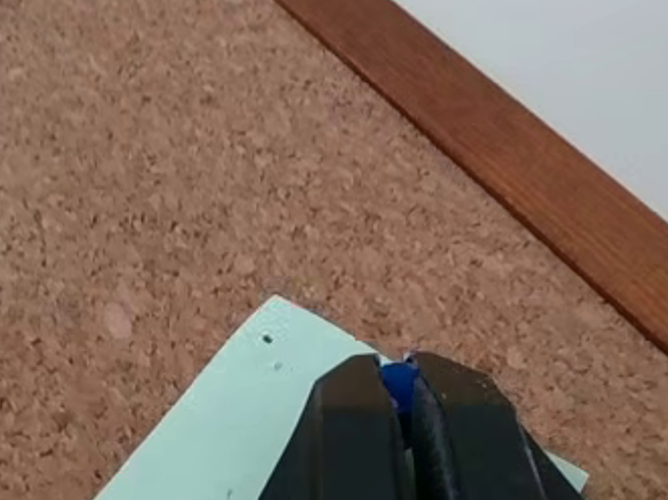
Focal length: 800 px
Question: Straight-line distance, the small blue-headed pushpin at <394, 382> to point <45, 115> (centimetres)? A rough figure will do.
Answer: 9 cm

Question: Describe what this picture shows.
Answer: A dark gripper holds a small blue object over a pale green paper on a wood-framed cork board, with a plain white surface beyond the frame.

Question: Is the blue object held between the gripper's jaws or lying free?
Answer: It is held between the gripper's jaws.

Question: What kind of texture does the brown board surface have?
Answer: Speckled, grainy cork

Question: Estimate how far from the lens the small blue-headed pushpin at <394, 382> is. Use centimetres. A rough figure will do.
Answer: 9 cm

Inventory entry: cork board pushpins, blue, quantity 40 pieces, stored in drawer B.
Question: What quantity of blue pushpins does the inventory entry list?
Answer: 40 pieces

